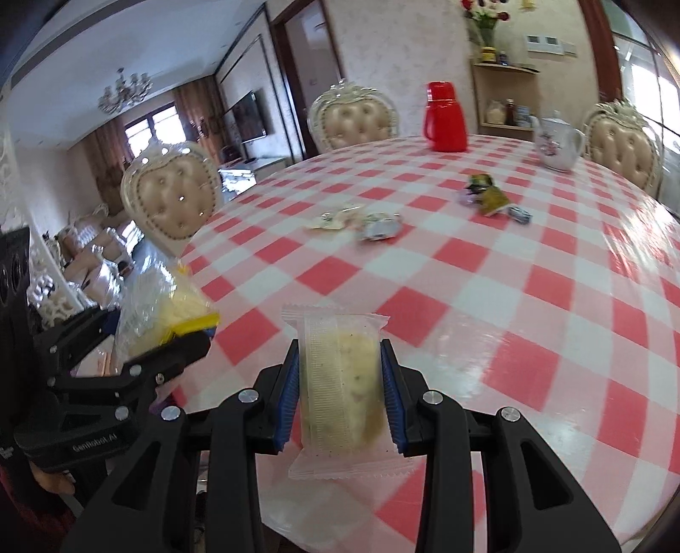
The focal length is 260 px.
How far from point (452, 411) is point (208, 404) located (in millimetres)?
201

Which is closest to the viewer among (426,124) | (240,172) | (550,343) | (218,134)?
(550,343)

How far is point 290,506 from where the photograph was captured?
0.384ft

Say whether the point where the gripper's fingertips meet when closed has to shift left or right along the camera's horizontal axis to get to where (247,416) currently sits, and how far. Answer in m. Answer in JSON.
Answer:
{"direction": "left", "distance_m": 0.029}

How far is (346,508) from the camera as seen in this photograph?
0.113 meters

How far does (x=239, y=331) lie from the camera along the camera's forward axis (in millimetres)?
252

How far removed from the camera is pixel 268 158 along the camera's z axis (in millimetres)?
3397

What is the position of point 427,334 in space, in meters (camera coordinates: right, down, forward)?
(0.071, 0.042, 0.206)

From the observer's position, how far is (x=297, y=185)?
0.646m

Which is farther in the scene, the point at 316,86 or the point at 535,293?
the point at 316,86

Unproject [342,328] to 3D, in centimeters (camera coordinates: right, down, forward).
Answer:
(0.1, 2.3, 13.4)

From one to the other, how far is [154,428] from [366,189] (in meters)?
0.525

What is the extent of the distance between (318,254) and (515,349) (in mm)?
256

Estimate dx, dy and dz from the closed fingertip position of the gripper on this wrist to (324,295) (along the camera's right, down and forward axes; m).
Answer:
(-0.018, -0.024, 0.143)

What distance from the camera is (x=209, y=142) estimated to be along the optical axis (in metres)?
4.177

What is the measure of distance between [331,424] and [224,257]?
364 millimetres

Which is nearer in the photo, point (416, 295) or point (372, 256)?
point (416, 295)

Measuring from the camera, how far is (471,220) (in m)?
0.340

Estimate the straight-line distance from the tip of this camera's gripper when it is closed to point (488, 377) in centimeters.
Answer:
11.6

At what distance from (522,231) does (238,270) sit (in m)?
0.404

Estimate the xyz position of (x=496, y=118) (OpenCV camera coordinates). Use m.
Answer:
(0.863, -0.914, 1.048)

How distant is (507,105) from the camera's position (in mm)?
976

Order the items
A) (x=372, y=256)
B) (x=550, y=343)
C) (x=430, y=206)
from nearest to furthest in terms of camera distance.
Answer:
(x=550, y=343) < (x=372, y=256) < (x=430, y=206)

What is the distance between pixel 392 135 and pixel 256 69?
8.245 feet

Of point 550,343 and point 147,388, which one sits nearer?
point 147,388

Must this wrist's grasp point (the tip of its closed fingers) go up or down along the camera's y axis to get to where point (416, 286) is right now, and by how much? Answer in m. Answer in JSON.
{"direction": "up", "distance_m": 0.033}

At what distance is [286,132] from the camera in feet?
9.002
